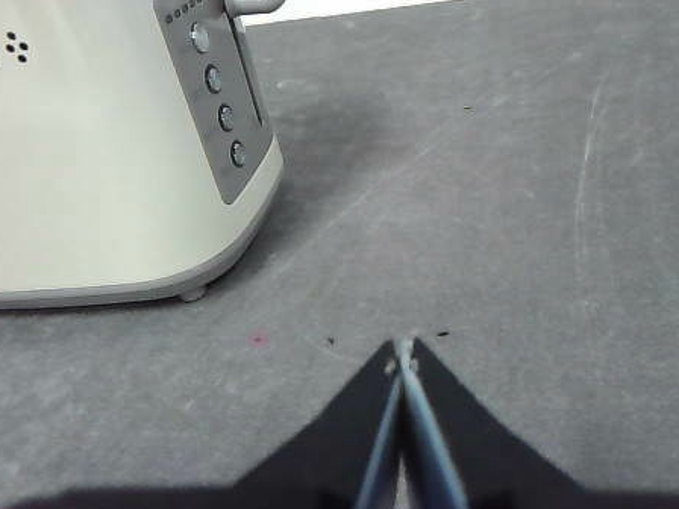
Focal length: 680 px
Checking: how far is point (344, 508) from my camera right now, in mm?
Maybe 73 mm.
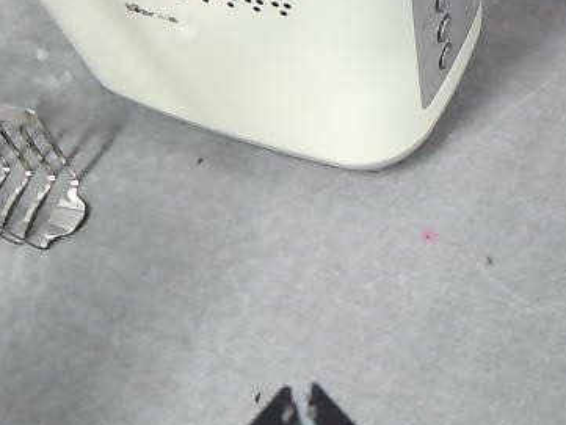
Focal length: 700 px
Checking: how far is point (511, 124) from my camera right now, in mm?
Maybe 427 mm.
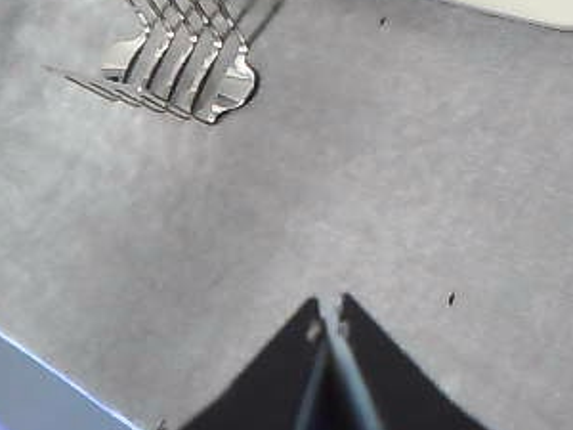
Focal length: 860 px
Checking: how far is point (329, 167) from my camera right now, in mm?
Maybe 464 mm.
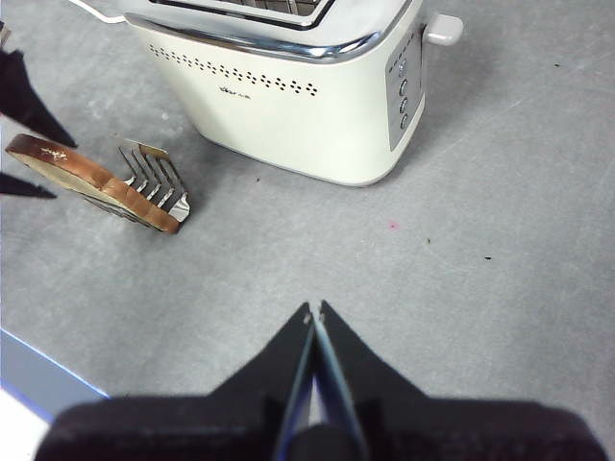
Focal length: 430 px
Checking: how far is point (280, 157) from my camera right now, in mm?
Maybe 440 mm.
